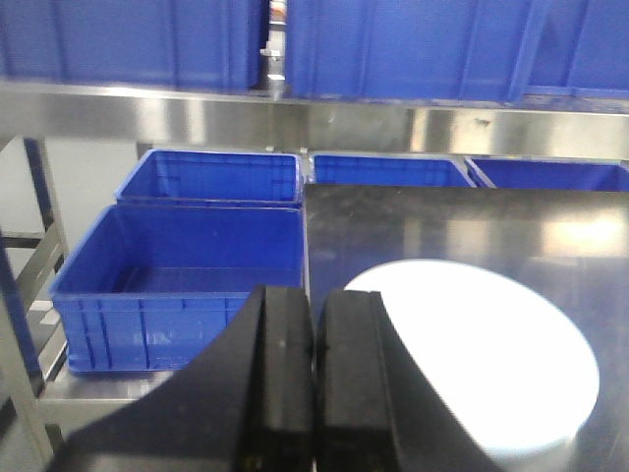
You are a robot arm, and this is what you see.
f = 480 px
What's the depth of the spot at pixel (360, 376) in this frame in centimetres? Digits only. 8.2
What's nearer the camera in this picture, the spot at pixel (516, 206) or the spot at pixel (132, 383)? spot at pixel (516, 206)
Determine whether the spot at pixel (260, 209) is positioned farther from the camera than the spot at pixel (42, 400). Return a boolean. true
